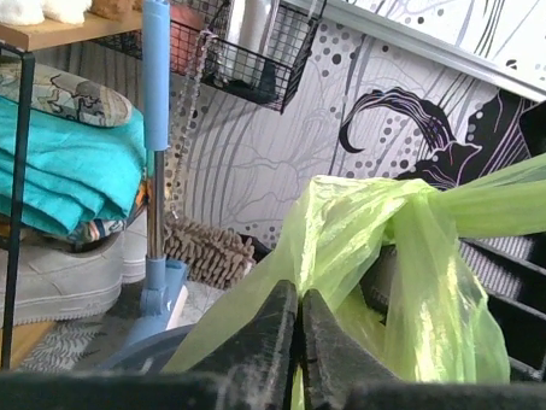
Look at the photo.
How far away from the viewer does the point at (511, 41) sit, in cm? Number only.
70.7

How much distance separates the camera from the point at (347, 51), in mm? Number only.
761

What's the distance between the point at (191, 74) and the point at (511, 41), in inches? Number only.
18.9

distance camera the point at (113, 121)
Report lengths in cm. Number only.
50.5

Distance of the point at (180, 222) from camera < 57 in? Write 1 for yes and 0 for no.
1

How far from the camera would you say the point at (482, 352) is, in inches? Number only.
5.8

